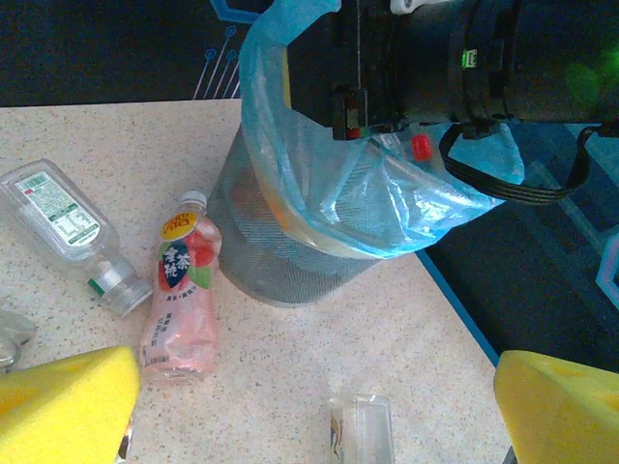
* **jaw tip to the pink bottle at (179, 343) distance:** 10.8 in
